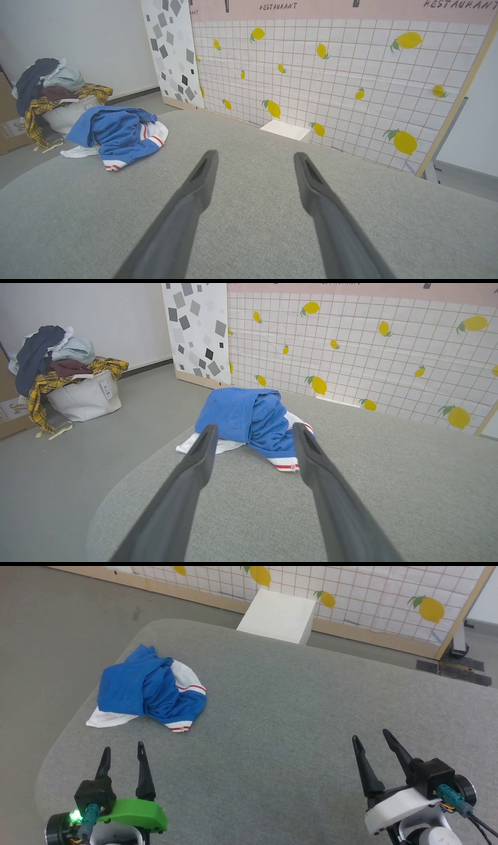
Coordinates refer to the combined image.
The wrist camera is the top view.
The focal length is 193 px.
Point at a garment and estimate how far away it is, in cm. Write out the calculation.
Location: (117, 135)
Edge pixels: (100, 158), (138, 108)
Apparent size = √((138 - 100)² + (158 - 108)²) = 63 px
True size ≈ 13.4 cm
Distance = focal length · true size / apparent size = 193 · 13.4 / 63 = 41.1 cm
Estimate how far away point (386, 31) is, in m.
0.63
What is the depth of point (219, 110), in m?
1.30
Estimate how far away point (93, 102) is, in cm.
123.8
